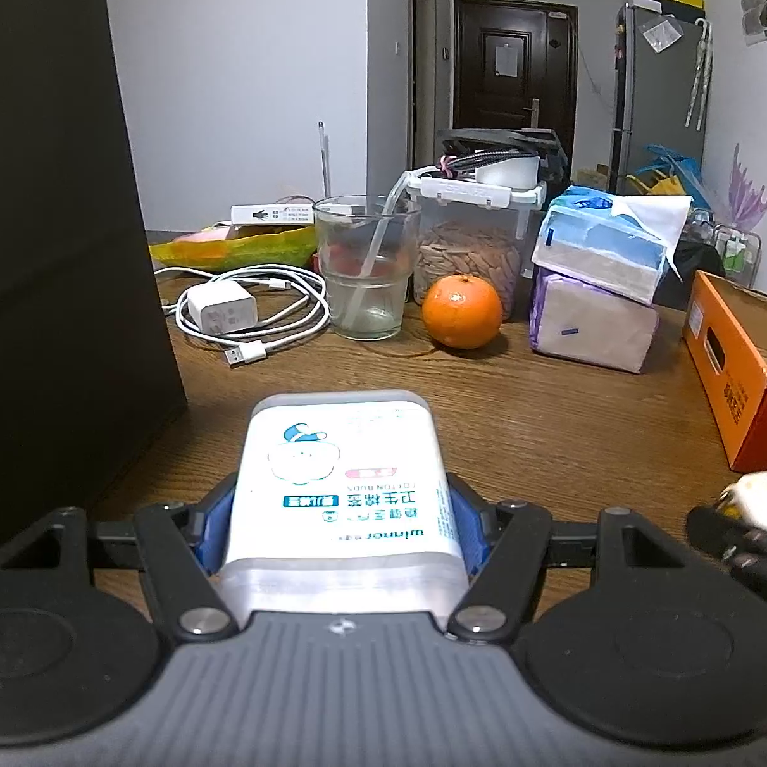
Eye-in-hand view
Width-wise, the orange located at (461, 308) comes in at 6.4 cm.
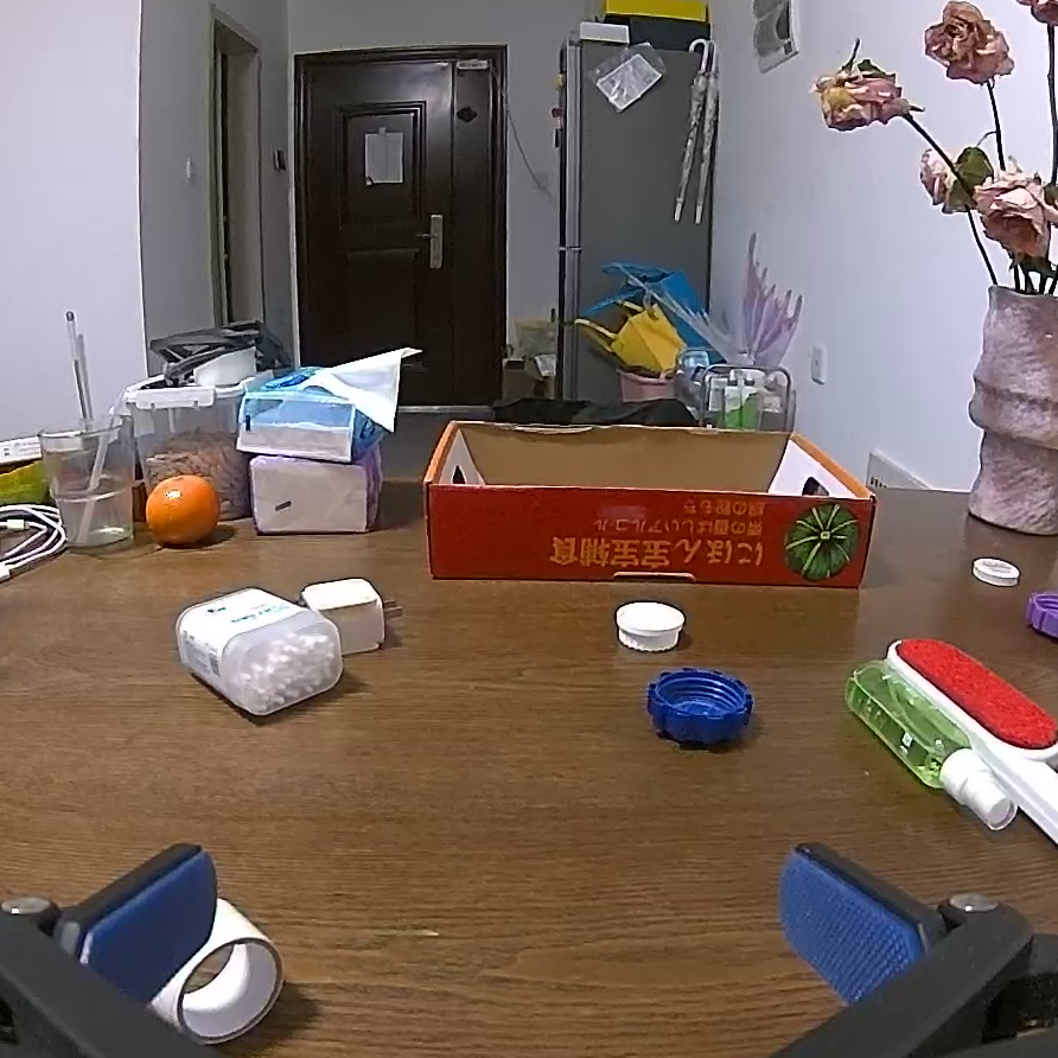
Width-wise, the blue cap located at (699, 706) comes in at 5.4 cm.
